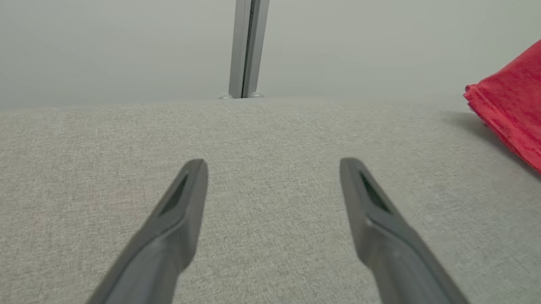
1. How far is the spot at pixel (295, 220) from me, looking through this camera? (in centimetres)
22.5 centimetres
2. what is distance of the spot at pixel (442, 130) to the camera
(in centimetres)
38.9 centimetres
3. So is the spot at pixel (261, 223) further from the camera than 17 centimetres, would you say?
yes
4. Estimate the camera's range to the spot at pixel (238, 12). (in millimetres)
624 millimetres
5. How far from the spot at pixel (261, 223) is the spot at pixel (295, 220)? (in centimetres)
2.4 centimetres
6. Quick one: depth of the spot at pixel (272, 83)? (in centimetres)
74.3 centimetres
